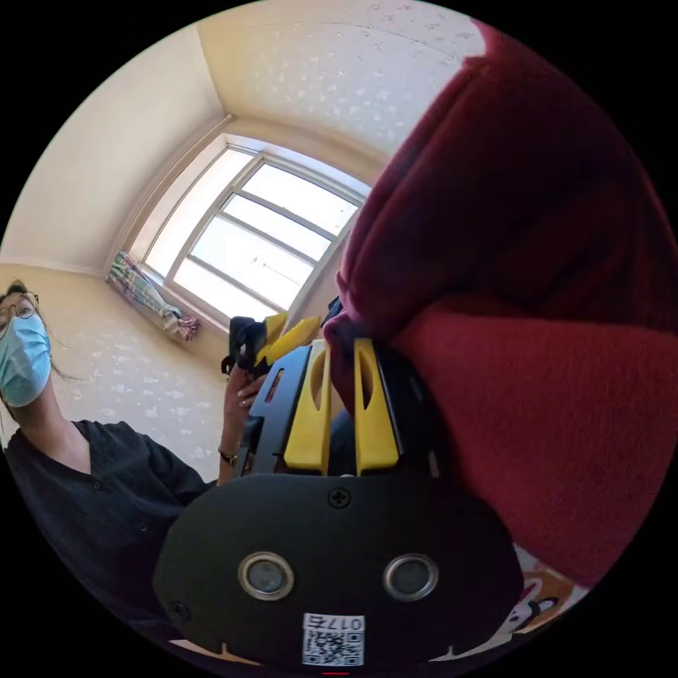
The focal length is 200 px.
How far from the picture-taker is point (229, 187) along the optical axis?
1558 mm

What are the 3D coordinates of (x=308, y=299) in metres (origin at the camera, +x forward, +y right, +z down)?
(1.654, -0.263, -0.389)

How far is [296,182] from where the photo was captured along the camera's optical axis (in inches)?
66.03

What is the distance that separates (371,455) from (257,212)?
2291 millimetres

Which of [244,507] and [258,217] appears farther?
[258,217]

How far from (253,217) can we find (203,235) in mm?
588

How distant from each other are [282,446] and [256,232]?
84.08 inches

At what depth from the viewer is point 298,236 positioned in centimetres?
173.6

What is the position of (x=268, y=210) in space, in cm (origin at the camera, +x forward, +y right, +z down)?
(167.9, -71.8, -137.0)

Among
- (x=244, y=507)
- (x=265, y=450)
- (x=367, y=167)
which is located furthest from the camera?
(x=367, y=167)

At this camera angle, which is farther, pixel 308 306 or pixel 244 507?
pixel 308 306

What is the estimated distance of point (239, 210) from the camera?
1.642m

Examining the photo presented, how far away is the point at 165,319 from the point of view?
1.334 m

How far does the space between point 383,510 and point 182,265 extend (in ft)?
8.061

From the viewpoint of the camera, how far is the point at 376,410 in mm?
75

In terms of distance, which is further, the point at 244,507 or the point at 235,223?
the point at 235,223

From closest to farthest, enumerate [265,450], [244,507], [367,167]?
1. [244,507]
2. [265,450]
3. [367,167]

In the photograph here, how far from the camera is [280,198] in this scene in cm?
168.1

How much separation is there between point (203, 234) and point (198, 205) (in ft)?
1.321

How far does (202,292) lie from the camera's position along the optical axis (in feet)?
5.517

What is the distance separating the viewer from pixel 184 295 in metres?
1.621

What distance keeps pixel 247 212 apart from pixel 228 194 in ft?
1.216

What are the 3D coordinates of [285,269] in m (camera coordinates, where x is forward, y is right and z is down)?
(1.757, -0.505, -0.717)
